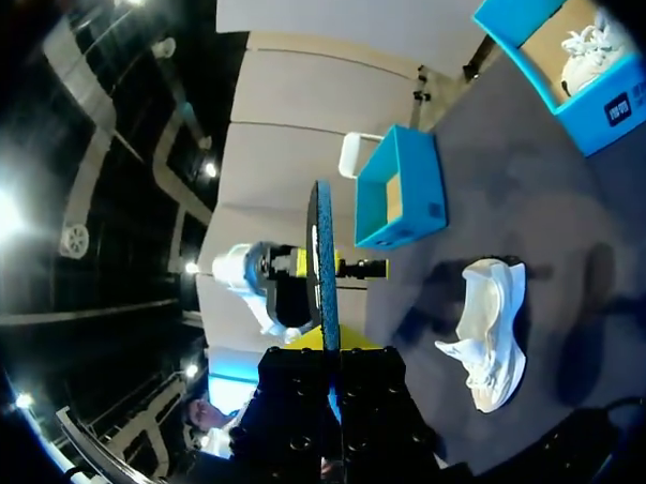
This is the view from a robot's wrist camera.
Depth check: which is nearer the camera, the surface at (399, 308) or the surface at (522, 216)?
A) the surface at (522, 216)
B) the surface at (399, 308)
A
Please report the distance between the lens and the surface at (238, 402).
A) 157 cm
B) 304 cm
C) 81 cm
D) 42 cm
A
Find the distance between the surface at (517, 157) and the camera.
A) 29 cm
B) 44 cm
A
